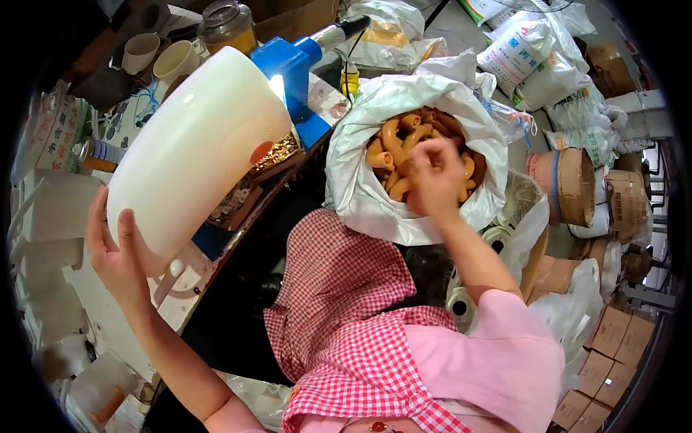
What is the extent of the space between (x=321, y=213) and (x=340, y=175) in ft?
0.53

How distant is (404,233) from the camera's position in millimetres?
463

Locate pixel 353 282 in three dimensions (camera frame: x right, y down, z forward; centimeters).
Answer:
(1.6, 12.6, 48.1)

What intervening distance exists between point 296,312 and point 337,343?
9.15 inches

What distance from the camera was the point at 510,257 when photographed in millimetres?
600

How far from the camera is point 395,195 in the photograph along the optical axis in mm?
421

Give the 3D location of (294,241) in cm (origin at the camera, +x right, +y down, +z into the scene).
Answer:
(-12.0, 3.8, 50.9)

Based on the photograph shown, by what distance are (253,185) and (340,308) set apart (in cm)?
29.8

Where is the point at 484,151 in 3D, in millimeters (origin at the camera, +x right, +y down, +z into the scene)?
(282, -151, 372)

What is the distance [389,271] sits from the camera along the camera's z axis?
1.545 ft

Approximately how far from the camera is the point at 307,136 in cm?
39.5

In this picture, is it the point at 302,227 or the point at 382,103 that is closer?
the point at 382,103

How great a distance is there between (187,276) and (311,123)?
408 millimetres

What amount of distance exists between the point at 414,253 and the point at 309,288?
372 mm

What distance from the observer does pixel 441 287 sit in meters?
0.61

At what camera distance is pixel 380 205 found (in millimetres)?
470

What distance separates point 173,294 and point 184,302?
33 mm

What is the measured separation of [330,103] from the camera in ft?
1.34

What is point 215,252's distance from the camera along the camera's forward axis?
37.8cm
